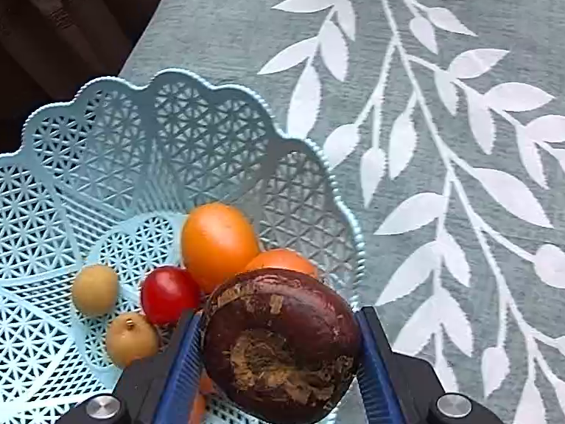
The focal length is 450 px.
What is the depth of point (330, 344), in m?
0.101
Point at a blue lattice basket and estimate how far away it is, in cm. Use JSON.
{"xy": [104, 178], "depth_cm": 24.3}
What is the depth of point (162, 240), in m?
0.239
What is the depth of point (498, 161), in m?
0.207
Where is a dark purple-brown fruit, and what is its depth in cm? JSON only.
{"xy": [280, 348], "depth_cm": 10.2}
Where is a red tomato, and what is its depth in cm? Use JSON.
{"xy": [169, 291], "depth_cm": 20.4}
